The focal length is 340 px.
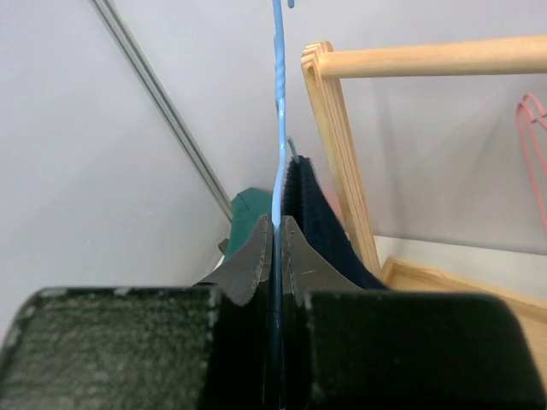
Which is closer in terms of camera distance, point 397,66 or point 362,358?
point 362,358

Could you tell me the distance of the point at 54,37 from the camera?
0.620 metres

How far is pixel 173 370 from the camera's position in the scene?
3.3 cm

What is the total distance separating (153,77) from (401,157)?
1.898ft

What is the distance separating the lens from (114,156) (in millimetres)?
745

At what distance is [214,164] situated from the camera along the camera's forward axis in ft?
3.002

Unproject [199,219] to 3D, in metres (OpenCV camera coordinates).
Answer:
(-0.237, 0.073, 0.982)

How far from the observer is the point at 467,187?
0.640 meters

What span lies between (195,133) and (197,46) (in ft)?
0.783

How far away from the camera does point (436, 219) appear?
2.368 ft

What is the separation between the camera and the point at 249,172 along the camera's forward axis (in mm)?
875

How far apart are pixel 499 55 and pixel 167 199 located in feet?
2.569

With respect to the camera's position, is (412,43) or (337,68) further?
(412,43)

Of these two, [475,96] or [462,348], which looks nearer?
[462,348]

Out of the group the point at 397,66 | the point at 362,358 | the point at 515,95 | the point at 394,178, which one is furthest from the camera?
the point at 394,178

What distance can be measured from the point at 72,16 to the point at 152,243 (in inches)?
20.05

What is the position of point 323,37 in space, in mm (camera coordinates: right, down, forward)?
(71, -259, 561)

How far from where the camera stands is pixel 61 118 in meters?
0.643

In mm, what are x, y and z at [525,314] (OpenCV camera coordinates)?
(462, 232, 624)

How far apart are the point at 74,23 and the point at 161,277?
23.50 inches

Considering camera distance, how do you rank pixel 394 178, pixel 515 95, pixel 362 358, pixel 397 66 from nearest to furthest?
pixel 362 358, pixel 397 66, pixel 515 95, pixel 394 178

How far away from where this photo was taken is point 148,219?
2.724 feet

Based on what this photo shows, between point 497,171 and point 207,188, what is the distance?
0.716m
